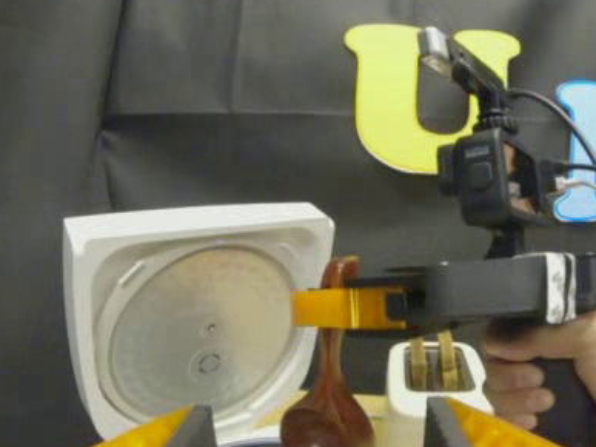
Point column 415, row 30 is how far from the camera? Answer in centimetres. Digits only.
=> 86.6
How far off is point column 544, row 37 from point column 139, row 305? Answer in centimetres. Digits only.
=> 92.3
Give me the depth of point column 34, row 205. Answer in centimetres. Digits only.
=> 79.1
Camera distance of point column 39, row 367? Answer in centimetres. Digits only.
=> 78.7
